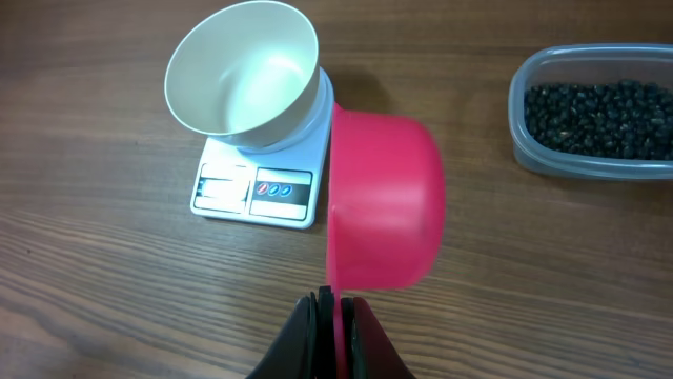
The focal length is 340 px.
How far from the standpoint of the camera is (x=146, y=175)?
45.4 centimetres

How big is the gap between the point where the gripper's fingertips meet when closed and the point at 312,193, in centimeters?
27.9

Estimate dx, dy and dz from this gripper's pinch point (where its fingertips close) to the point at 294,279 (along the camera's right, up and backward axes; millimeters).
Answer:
(-40, -62, -270)

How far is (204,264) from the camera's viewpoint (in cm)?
39.3

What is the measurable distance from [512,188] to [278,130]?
246 mm

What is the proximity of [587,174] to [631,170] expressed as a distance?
2.9cm

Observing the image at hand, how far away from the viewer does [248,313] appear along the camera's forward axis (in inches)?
14.31

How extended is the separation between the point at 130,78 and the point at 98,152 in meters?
0.13

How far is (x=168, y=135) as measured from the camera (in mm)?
470

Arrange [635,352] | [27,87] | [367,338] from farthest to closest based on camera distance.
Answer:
[27,87] > [635,352] > [367,338]

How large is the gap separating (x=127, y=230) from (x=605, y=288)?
52.3 cm

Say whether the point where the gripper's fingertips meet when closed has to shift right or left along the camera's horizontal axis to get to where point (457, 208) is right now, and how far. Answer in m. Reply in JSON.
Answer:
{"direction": "right", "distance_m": 0.130}

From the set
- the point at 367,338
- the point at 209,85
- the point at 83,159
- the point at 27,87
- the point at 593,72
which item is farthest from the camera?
the point at 27,87

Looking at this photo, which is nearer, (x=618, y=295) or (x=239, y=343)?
(x=618, y=295)

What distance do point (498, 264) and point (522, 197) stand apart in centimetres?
7.3

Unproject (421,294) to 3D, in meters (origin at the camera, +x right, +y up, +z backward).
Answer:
(0.086, -0.103, -0.333)

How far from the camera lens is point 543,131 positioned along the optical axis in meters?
0.32

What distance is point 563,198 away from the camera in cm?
33.5

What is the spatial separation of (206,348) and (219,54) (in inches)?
13.14

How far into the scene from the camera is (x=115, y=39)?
566 mm

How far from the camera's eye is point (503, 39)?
0.41 meters

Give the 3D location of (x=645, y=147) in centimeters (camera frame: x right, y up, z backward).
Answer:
(27.8, 3.6, -30.0)

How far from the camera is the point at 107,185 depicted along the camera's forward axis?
0.46 m

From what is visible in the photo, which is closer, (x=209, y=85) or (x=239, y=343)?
(x=239, y=343)

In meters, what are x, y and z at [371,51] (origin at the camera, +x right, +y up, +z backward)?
(0.051, 0.180, -0.445)

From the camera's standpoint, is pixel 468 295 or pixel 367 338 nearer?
pixel 367 338

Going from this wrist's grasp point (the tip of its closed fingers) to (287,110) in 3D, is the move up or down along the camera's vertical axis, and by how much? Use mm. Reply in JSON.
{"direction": "up", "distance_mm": 108}
